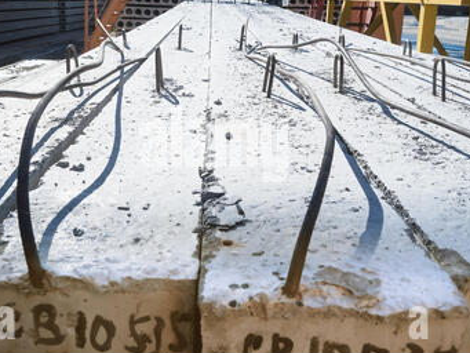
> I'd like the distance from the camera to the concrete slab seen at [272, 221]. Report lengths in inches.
70.6 inches
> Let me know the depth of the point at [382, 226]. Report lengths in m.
1.766 meters
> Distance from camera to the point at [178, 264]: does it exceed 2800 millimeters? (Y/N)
N
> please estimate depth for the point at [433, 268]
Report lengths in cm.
166.8 centimeters
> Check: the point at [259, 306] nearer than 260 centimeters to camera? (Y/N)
Y
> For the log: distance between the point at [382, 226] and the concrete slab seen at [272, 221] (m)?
0.306 meters
